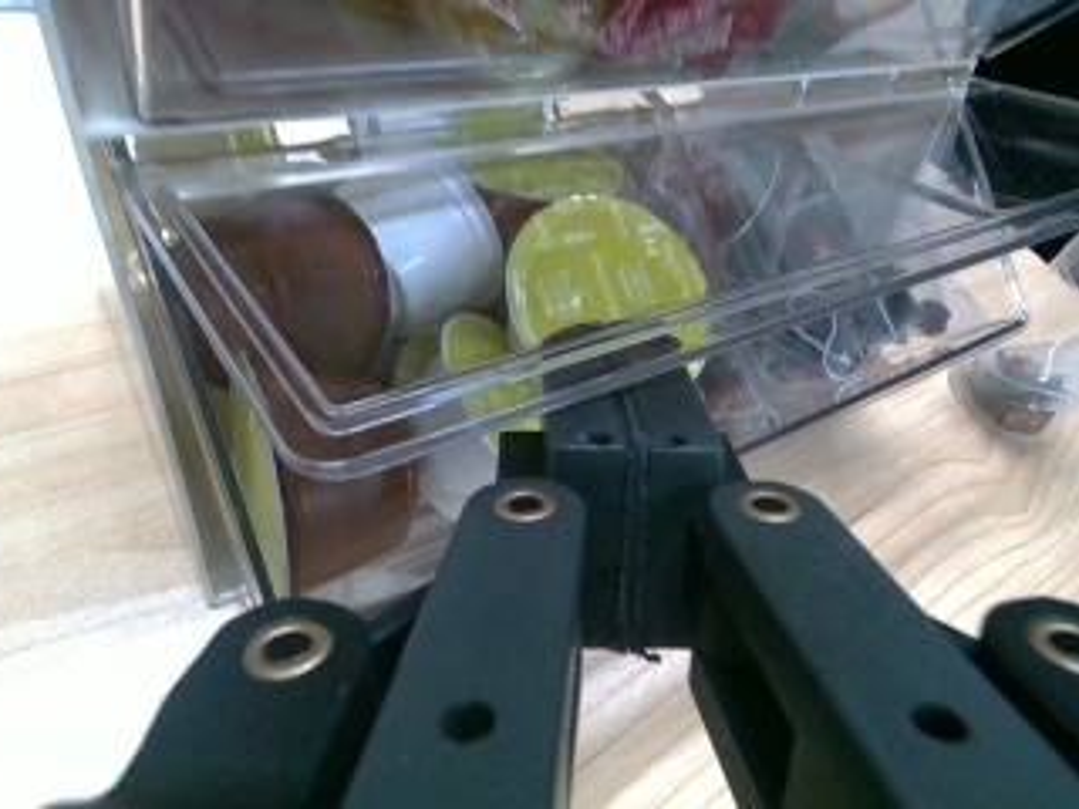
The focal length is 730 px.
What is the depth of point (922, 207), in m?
0.256
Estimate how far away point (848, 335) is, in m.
0.239
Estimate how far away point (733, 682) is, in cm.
7.8
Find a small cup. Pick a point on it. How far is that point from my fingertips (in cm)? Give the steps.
Where the fingertips would meet: pixel (621, 418), depth ≈ 11.2 cm
Small cup: pixel (423, 214), depth ≈ 17.6 cm
Forward = object depth − fingertip depth = 17.6 − 11.2 = 6.4 cm
Right of the fingertips ≈ -4.2 cm
Down from the fingertips ≈ -4.8 cm
Total distance = √(forward² + right² + down²) = √(6.4² + (-4.2)² + (-4.8)²) = 9.0 cm
